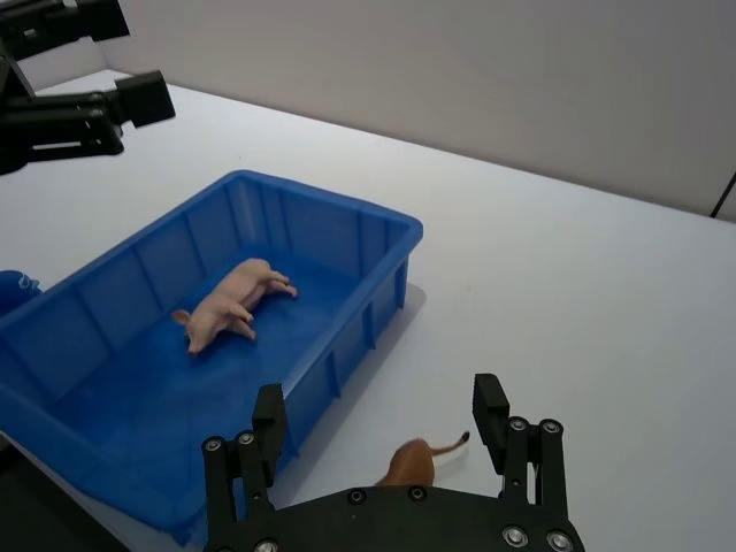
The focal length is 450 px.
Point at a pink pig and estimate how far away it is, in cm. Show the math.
Pixel: (221, 311)
Opposite edges: (189, 343), (283, 275)
Span in pixels = √((283 - 189)² + (343 - 275)²) = 116 px
True span ≈ 8.6 cm
Depth = focal length · true span / span in pixels = 450 · 8.6 / 116 = 33.4 cm
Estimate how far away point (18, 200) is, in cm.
49.1
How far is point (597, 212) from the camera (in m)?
0.464
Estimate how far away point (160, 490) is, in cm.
25.6
